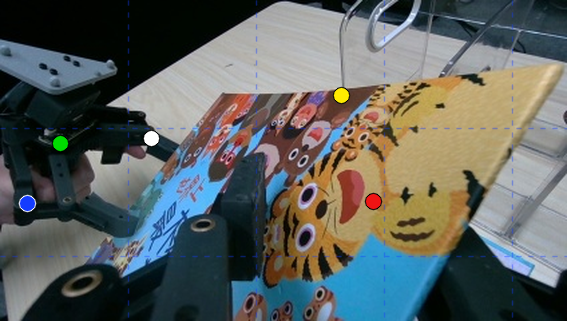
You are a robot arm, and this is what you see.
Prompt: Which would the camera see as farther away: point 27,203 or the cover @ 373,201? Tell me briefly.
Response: I think point 27,203.

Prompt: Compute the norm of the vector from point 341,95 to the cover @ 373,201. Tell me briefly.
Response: 63 millimetres or so.

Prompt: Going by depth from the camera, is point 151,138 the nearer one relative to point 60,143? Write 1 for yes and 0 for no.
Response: 0

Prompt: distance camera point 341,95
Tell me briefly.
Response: Estimated at 124 millimetres.

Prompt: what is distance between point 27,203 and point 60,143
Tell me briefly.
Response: About 54 millimetres apart.

